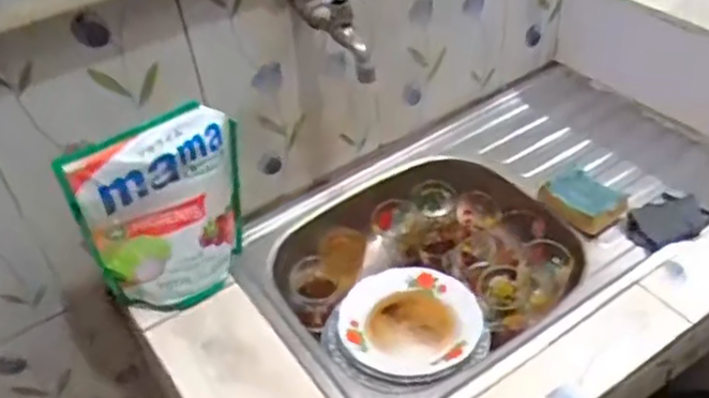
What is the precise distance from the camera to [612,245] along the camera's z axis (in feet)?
3.10

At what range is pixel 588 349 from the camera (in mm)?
833

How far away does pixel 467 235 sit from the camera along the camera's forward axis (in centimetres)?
101.8

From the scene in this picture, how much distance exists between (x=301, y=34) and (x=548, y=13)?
1.436ft

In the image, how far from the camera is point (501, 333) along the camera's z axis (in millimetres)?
933

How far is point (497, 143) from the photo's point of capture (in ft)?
3.76

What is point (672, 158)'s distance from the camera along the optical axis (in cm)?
106.6

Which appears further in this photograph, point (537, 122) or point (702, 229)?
point (537, 122)

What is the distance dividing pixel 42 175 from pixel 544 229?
624 mm

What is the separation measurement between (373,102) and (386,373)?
39.2 cm

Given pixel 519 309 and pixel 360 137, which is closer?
pixel 519 309

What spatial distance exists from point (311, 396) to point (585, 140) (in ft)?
1.87

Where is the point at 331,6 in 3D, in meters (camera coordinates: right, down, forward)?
(-0.025, -0.209, 0.797)

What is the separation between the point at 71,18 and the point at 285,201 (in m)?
0.40

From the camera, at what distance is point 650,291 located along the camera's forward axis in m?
0.89

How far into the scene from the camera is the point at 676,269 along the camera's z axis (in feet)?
2.97

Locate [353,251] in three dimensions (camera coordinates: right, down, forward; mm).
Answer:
(-1, 74, 1026)

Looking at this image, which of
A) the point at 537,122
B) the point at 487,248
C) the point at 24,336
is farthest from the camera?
the point at 537,122

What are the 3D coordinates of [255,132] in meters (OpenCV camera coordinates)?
(-0.131, -0.089, 0.972)

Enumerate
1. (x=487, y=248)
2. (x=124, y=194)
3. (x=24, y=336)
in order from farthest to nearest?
(x=487, y=248) → (x=24, y=336) → (x=124, y=194)

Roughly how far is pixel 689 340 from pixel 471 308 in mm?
257

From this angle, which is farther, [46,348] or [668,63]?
[668,63]

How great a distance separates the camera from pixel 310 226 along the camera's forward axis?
3.294ft
